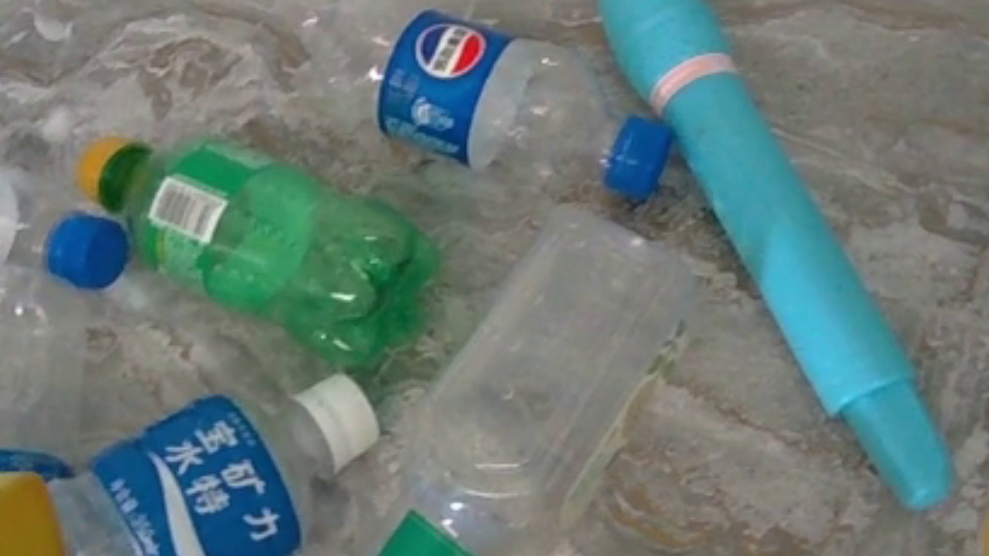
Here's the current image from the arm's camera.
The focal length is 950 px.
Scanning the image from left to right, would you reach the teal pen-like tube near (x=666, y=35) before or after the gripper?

after

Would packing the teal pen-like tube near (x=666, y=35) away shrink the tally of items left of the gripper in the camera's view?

no

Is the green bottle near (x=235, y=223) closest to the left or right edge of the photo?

left

